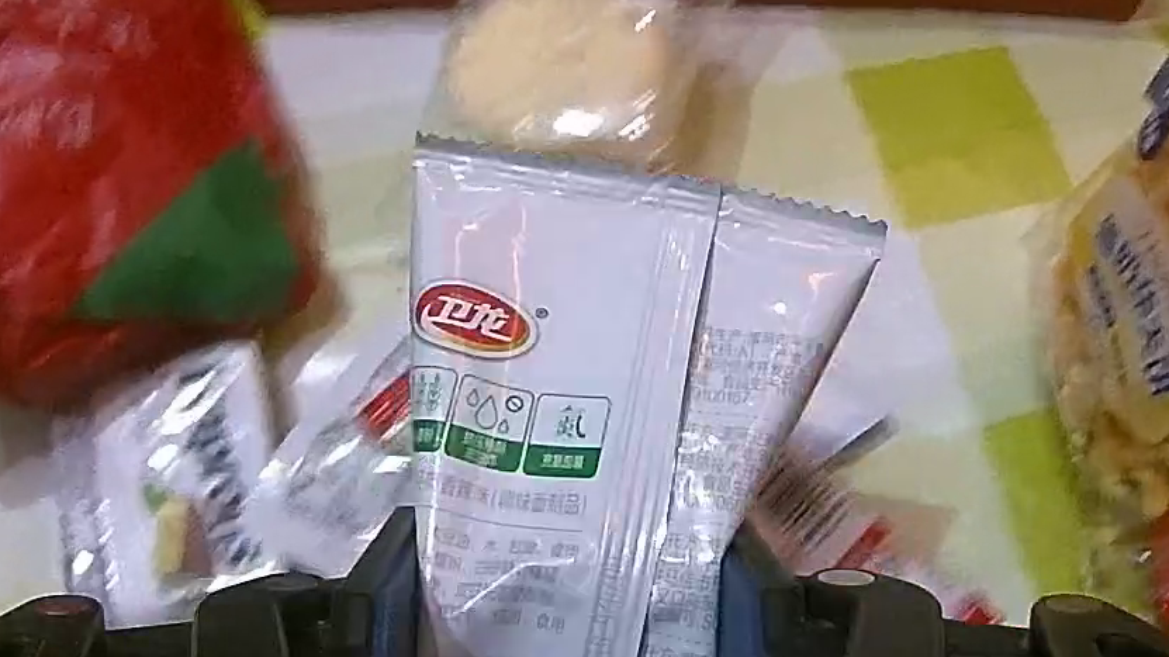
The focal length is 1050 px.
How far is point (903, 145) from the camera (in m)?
0.278
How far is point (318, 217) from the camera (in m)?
0.279
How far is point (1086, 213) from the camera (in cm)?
21.3
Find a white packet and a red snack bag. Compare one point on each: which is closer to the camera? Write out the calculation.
White packet: at (557, 277), depth ~ 14.6 cm
Red snack bag: at (103, 208), depth ~ 22.5 cm
Compare the depths: 14.6 < 22.5
Closer to the camera: white packet
